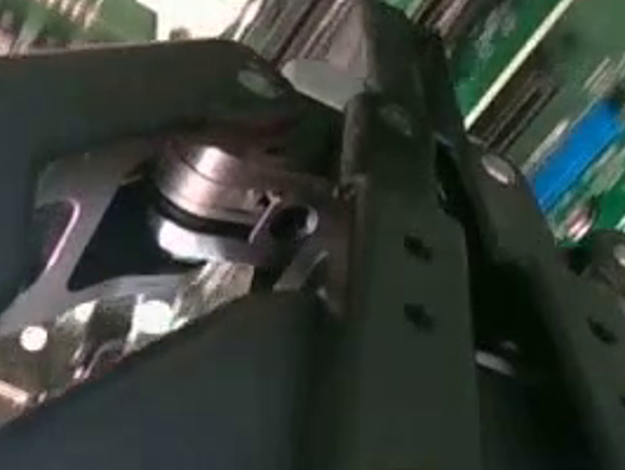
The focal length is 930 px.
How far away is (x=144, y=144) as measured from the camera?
0.336 feet

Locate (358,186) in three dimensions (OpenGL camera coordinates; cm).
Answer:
(0.5, 0.6, -10.5)

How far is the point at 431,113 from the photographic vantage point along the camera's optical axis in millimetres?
135

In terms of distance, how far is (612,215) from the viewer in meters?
0.18

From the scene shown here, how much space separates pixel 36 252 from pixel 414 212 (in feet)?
0.13

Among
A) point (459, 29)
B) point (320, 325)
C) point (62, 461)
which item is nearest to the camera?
point (62, 461)

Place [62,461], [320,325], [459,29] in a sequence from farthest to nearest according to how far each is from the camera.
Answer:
[459,29] → [320,325] → [62,461]

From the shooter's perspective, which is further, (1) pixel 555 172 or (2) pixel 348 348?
(1) pixel 555 172

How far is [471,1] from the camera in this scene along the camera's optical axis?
185 millimetres

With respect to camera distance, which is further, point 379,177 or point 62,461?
point 379,177

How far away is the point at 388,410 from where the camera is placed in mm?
75

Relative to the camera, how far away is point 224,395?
3.11 inches

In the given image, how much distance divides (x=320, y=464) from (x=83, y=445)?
17 mm

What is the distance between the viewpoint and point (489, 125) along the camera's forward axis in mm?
203

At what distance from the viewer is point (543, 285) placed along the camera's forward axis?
10.2cm

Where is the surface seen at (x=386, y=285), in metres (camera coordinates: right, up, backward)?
(0.007, -0.005, -0.088)

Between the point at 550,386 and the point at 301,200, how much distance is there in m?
0.04

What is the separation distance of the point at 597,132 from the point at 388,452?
0.469 ft

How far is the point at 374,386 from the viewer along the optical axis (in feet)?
0.25

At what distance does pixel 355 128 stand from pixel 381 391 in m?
0.05

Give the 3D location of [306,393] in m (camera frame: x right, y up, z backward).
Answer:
(0.000, -0.013, -0.083)

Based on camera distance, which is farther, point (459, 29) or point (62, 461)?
point (459, 29)

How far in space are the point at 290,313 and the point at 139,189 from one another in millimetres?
32
